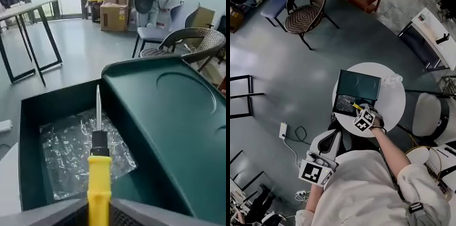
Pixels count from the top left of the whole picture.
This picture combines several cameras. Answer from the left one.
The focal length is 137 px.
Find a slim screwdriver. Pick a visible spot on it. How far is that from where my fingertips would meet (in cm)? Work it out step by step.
Where the fingertips would meet: pixel (92, 198), depth ~ 10.7 cm
Slim screwdriver: pixel (96, 194), depth ~ 9.4 cm
Ahead = object depth - fingertip depth = 9.4 - 10.7 = -1.3 cm
Right of the fingertips ~ 0.4 cm
Down from the fingertips ~ -0.9 cm
Total distance = sqrt(ahead**2 + right**2 + down**2) = sqrt((-1.3)**2 + 0.4**2 + (-0.9)**2) = 1.6 cm
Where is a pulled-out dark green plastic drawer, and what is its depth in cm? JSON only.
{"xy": [28, 149], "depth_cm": 15.2}
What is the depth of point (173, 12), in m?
1.09
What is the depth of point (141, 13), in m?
1.81
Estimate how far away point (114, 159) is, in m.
0.17
